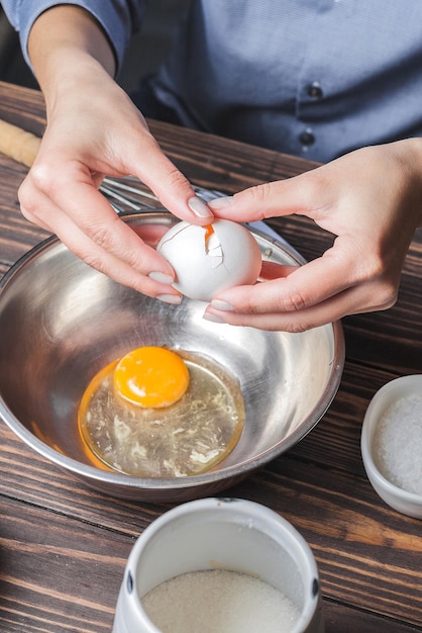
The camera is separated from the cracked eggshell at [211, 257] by 0.58 m.
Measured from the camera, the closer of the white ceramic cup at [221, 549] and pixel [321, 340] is the white ceramic cup at [221, 549].
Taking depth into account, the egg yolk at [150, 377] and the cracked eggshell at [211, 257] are 0.09 m apart.
